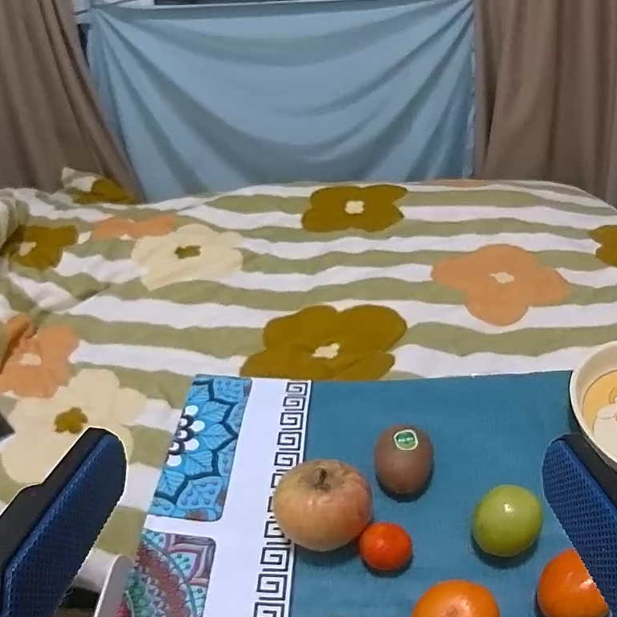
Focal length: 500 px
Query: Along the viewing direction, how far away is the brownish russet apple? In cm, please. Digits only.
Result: 32.2
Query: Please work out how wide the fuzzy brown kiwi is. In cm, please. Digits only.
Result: 4.9
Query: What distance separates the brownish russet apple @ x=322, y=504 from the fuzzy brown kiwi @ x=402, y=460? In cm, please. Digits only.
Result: 8.9
